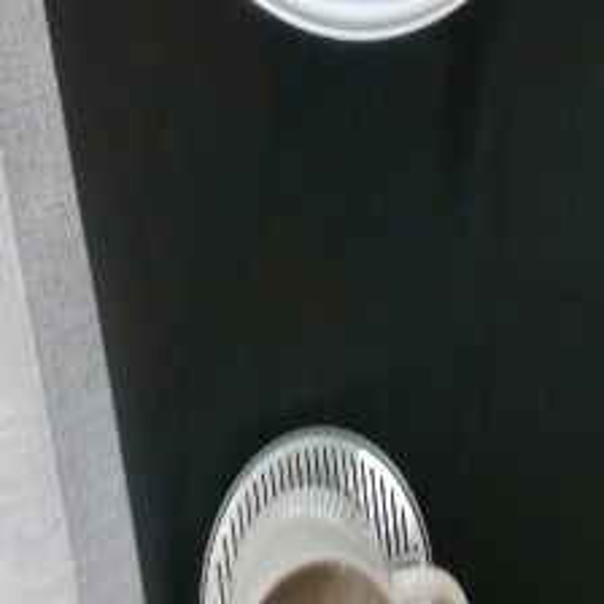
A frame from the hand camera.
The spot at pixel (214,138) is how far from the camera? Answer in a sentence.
The camera sees the spot at pixel (214,138) at a depth of 42.7 centimetres.
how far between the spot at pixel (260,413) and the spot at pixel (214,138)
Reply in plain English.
Straight-line distance, the spot at pixel (260,413) to the spot at pixel (214,138): 12.4 centimetres.
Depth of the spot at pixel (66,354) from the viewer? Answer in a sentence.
In camera coordinates, the spot at pixel (66,354) has a depth of 42.9 centimetres.
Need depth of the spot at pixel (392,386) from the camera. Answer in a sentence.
In camera coordinates, the spot at pixel (392,386) has a depth of 44.5 centimetres.
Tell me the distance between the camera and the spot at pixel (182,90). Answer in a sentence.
Judging by eye, the spot at pixel (182,90) is 42.4 centimetres from the camera.
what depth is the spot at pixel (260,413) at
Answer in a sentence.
The depth of the spot at pixel (260,413) is 43.9 centimetres.
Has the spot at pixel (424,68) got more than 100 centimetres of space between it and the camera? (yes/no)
No.
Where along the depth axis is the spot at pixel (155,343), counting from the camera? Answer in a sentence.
Along the camera's viewing axis, the spot at pixel (155,343) is 43.2 centimetres out.
